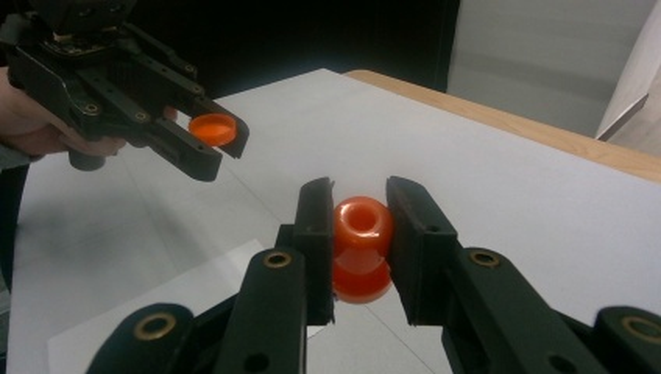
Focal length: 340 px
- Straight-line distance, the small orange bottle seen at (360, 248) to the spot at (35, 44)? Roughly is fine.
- 21 centimetres.
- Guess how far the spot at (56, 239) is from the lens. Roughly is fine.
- 30 centimetres.
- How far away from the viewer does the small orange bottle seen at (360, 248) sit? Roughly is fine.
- 9 centimetres.
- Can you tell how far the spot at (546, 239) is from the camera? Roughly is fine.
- 27 centimetres.
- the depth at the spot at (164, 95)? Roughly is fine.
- 22 centimetres.
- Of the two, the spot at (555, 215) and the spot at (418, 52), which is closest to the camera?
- The spot at (555, 215).
